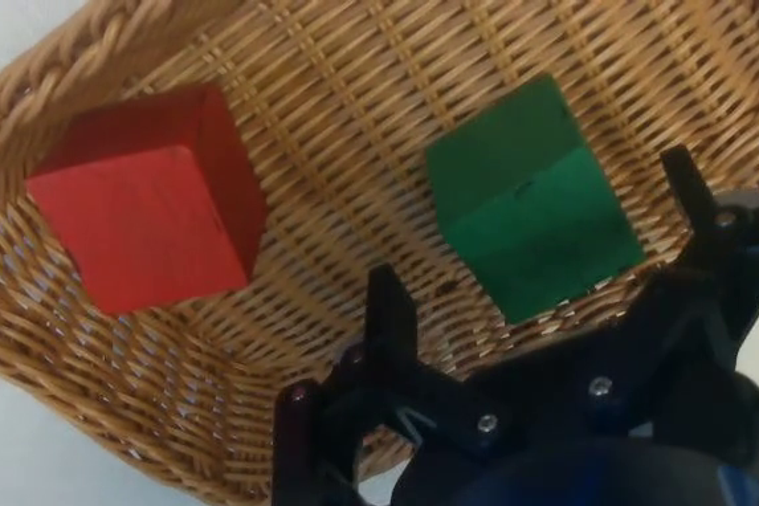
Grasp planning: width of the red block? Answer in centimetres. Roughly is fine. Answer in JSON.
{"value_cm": 7}
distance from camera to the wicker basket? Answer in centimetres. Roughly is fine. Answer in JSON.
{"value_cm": 29}
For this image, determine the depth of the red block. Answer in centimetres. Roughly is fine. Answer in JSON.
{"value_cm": 23}
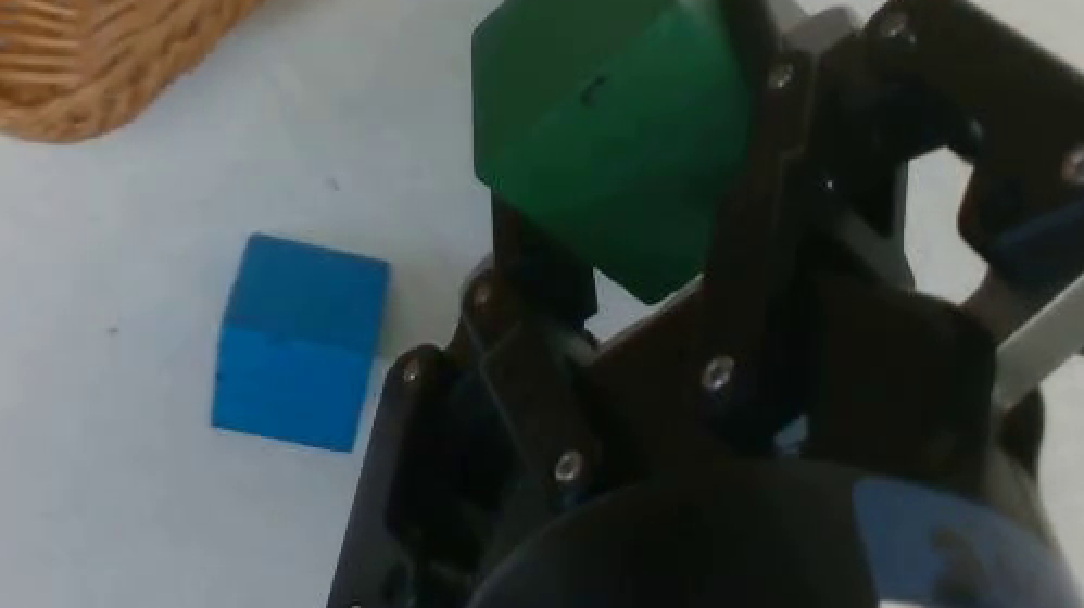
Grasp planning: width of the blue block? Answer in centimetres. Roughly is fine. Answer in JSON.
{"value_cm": 5}
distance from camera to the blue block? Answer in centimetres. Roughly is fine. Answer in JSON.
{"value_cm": 42}
